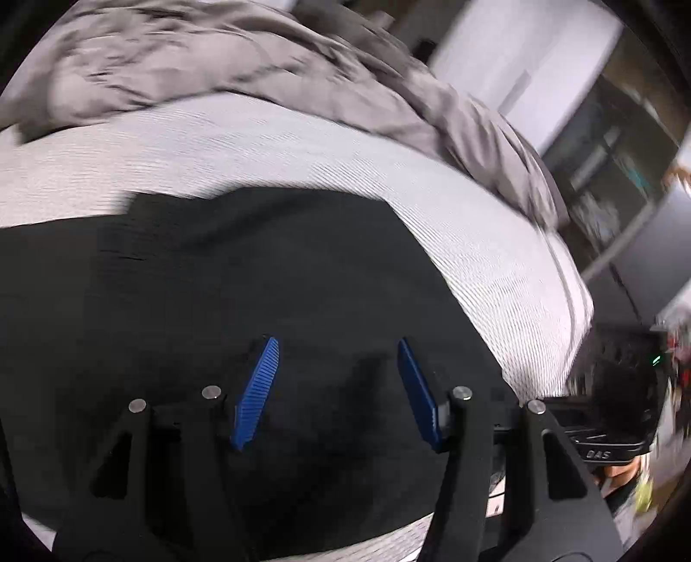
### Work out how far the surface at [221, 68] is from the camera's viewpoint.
421 millimeters

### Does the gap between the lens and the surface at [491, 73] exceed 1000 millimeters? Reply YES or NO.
YES

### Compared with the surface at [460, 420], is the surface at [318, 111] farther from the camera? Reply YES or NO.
YES

